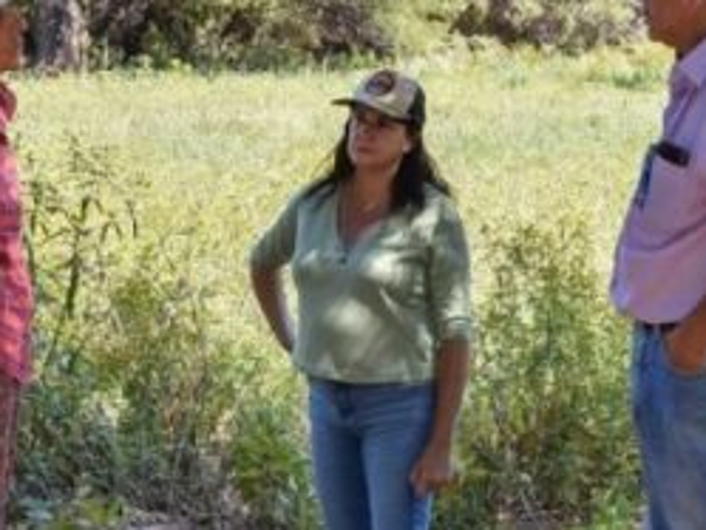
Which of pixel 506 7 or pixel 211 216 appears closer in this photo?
pixel 211 216

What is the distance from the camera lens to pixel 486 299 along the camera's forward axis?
8.20 meters

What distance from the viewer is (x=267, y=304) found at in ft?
16.2

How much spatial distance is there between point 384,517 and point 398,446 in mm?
161

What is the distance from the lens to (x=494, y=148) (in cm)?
1705

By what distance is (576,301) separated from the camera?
7432mm

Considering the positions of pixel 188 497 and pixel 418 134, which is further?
pixel 188 497

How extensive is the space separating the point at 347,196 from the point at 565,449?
9.30 feet

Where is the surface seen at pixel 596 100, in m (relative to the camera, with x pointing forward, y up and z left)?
(23.16, 1.90, -2.82)

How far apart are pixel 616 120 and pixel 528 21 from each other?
717 inches

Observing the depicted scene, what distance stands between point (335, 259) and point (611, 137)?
45.4 ft

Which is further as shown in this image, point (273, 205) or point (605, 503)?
point (273, 205)

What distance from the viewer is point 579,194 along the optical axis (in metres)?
13.1

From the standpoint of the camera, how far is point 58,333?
655 cm

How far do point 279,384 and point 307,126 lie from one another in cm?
1124

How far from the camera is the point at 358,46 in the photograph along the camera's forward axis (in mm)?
34456

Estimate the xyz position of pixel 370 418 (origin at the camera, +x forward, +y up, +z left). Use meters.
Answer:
(4.47, -0.34, -0.04)

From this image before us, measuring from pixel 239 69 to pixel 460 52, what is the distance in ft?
16.2

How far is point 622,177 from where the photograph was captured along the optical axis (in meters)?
14.5

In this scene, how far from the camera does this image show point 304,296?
4529 millimetres

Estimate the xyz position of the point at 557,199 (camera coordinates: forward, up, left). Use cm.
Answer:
(1228, 40, -125)

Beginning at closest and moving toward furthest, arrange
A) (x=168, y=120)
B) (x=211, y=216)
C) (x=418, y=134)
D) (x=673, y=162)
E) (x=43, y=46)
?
(x=673, y=162), (x=418, y=134), (x=211, y=216), (x=168, y=120), (x=43, y=46)

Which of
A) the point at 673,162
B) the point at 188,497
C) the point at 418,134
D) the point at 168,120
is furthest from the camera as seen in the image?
the point at 168,120
